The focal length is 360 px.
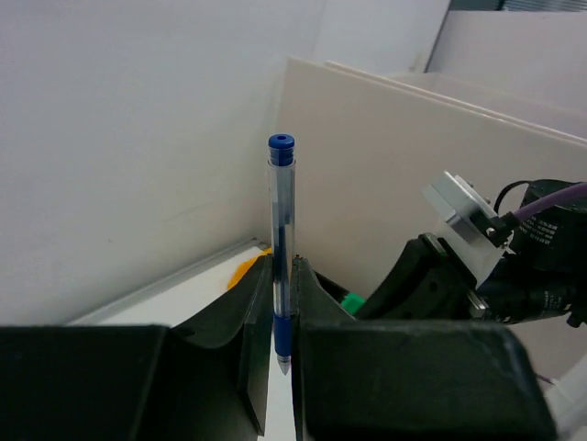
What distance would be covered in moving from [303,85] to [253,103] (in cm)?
14.2

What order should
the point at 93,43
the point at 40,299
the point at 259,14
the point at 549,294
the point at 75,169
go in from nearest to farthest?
1. the point at 549,294
2. the point at 93,43
3. the point at 75,169
4. the point at 40,299
5. the point at 259,14

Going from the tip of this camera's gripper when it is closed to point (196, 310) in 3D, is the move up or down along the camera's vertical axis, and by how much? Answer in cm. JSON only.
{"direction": "down", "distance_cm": 18.2}

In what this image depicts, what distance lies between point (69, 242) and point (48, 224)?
58 millimetres

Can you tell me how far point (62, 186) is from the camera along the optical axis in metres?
0.62

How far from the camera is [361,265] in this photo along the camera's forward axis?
1019 millimetres

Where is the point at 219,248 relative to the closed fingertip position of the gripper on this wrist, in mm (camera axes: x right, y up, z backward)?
(-223, -63, -920)

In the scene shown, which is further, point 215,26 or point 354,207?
point 354,207

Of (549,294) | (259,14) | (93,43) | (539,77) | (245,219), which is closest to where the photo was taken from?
(549,294)

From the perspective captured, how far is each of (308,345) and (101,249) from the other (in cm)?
81.5

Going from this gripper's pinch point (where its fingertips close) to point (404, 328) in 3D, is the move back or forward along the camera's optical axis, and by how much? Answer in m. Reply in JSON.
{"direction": "back", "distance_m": 0.115}

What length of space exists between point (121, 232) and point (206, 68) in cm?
39.1

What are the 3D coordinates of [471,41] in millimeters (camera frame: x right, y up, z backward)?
(889, 909, -1810)

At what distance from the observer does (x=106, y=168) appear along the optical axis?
669 mm

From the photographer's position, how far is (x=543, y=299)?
27.7 centimetres

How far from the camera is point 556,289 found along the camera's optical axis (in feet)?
0.92

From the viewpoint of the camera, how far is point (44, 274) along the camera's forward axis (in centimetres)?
66.3

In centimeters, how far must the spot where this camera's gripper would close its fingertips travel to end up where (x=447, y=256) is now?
16.2

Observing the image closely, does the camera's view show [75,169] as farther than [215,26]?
No

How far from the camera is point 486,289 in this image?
0.26 metres

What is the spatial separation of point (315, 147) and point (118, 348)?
977 millimetres

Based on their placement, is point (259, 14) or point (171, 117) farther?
point (259, 14)

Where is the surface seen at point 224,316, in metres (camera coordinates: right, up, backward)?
(-0.017, -0.022, -0.085)

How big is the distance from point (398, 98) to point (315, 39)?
33.2 centimetres

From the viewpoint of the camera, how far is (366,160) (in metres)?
0.92

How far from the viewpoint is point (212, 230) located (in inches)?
39.51

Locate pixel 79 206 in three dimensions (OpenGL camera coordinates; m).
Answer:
(-0.402, 0.027, -0.658)
